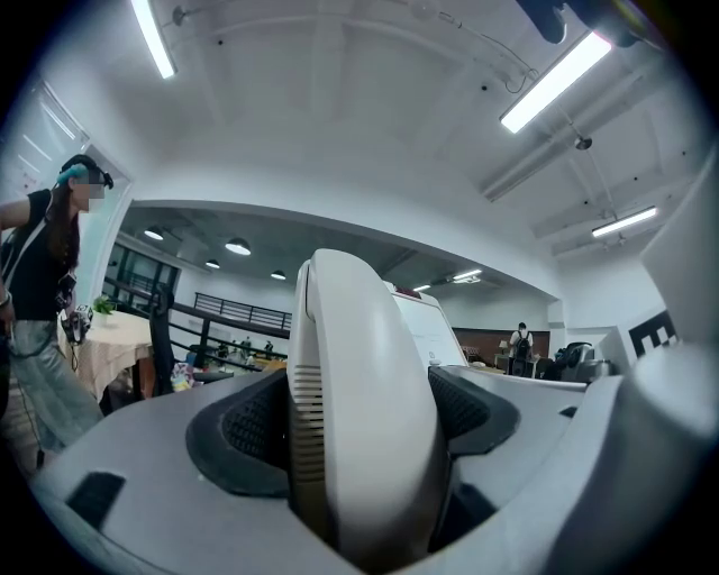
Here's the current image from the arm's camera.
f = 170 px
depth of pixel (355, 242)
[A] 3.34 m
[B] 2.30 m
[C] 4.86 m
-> [C]
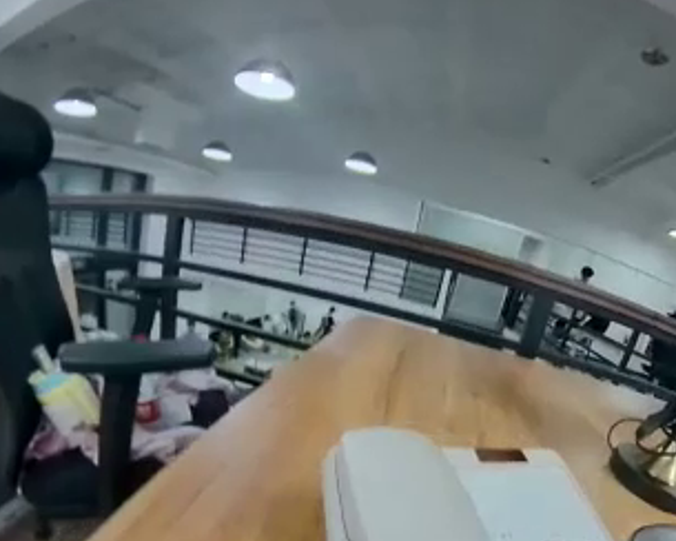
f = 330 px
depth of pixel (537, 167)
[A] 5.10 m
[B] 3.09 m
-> [A]
